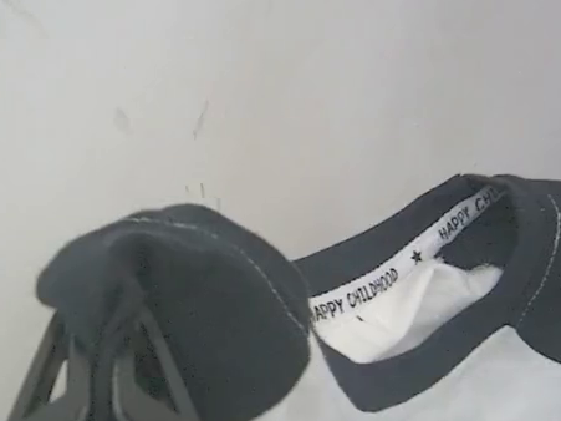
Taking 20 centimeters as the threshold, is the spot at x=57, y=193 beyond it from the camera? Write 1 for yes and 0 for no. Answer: 1
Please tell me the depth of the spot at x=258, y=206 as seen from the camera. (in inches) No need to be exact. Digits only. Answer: 20
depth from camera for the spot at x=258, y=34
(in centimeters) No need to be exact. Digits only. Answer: 45
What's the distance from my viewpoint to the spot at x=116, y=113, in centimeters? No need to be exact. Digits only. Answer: 41
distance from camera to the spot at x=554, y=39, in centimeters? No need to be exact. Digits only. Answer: 63
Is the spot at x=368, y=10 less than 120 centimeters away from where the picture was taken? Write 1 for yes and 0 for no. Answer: 1
